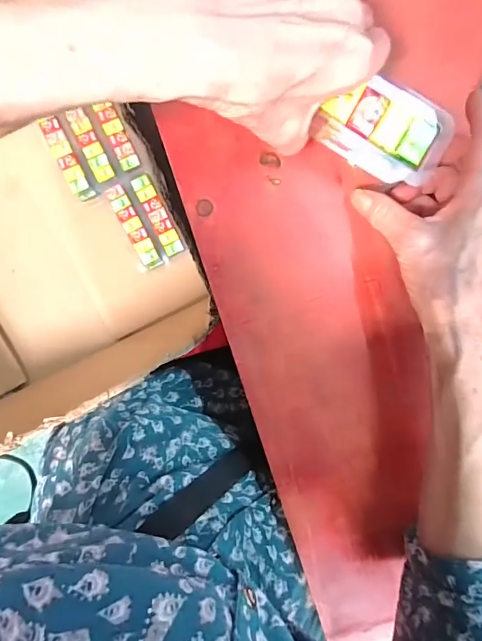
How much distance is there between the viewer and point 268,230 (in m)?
0.28

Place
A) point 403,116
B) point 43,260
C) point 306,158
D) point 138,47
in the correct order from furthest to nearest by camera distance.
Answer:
point 43,260, point 306,158, point 403,116, point 138,47

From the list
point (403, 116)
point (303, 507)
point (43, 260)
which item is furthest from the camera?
point (43, 260)

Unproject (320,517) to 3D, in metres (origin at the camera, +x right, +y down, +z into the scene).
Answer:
(0.064, 0.158, 0.321)

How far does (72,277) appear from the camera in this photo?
64.4cm

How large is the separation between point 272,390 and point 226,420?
11.6 centimetres

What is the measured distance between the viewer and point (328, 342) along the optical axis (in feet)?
0.98

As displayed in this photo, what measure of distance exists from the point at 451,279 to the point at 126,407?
281 mm

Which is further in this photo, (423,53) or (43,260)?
(43,260)

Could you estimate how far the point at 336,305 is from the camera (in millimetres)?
298

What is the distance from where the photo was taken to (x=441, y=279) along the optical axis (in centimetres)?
23.7

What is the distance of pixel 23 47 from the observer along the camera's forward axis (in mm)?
151

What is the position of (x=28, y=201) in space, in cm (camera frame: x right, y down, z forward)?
(-32.6, -18.2, 61.1)

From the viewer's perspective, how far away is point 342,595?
1.092 feet

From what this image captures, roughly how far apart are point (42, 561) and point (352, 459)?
223 millimetres

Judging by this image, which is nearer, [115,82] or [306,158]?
[115,82]

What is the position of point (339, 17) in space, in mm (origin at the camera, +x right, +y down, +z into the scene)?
(47, -144, 190)

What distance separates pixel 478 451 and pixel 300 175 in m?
0.21

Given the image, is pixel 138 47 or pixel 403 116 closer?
pixel 138 47

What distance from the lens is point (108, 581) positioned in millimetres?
179

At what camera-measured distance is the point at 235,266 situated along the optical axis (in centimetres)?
28.8

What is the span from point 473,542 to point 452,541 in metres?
0.01

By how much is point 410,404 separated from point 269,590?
18.3cm
